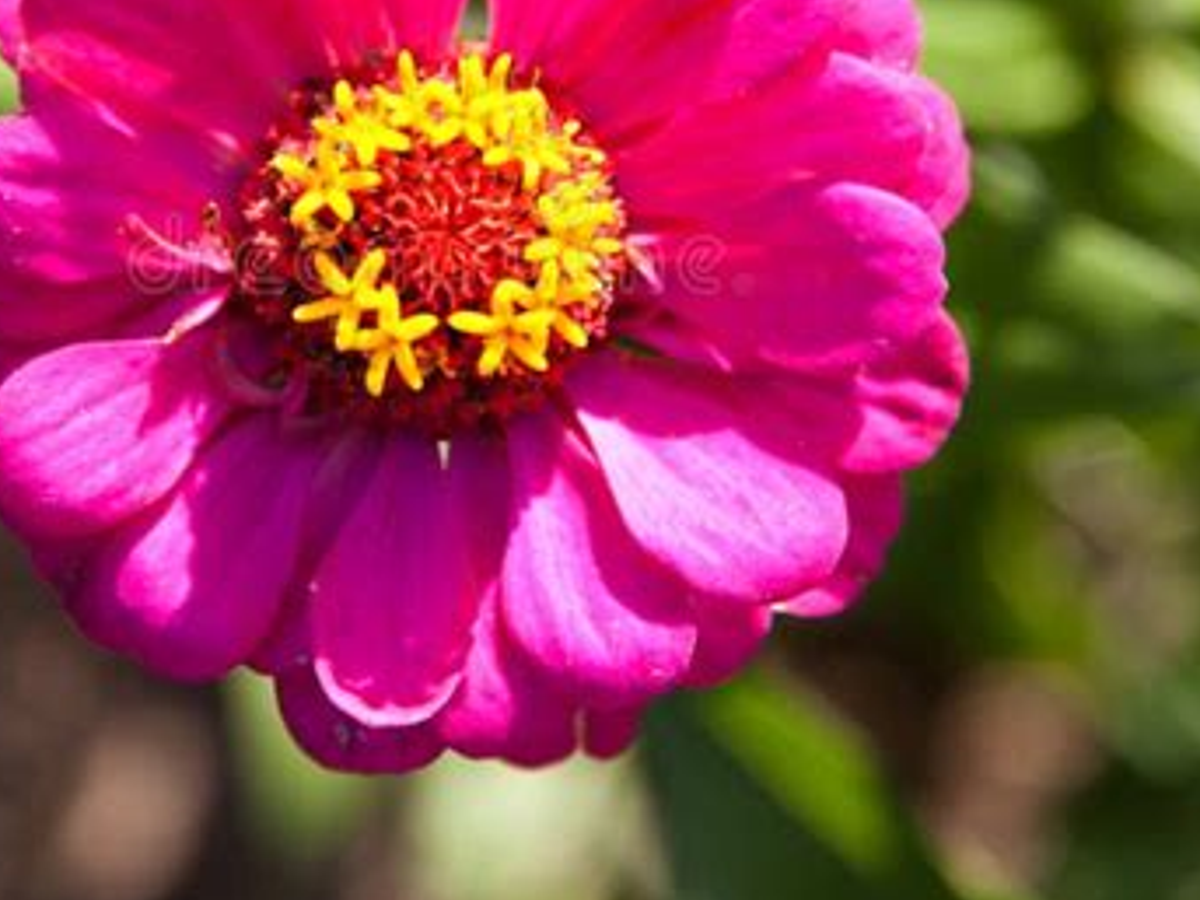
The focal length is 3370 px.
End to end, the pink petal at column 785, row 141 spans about 0.9 in.
